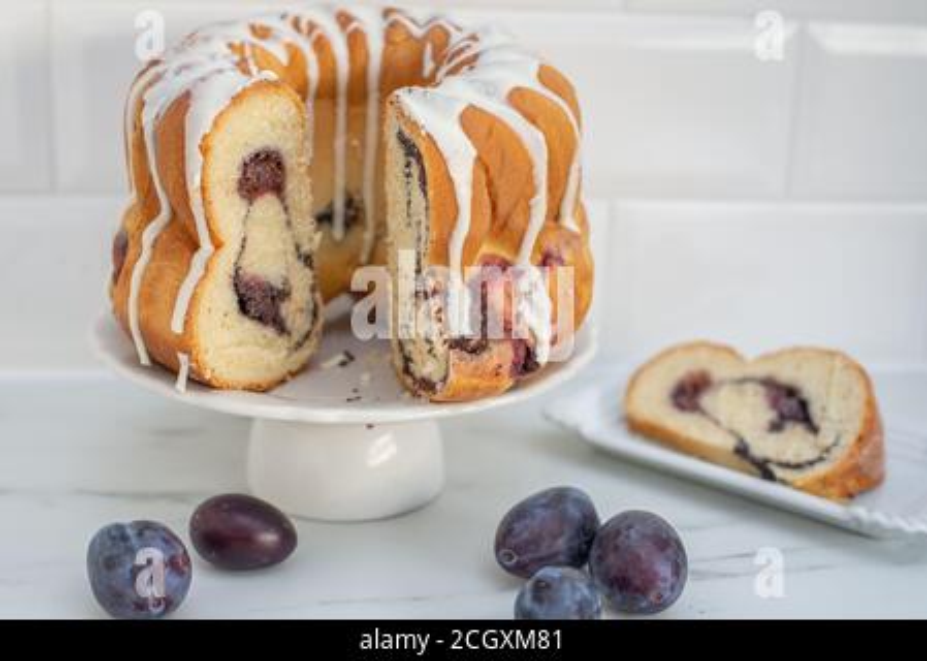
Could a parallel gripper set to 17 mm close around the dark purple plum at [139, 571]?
no
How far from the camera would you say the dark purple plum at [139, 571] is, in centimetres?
80.8
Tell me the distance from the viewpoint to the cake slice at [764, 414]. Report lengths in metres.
0.983
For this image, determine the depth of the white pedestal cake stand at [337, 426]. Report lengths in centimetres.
91.3
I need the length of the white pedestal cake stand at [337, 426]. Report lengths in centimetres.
22.9
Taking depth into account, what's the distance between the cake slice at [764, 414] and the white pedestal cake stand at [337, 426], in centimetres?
22.3
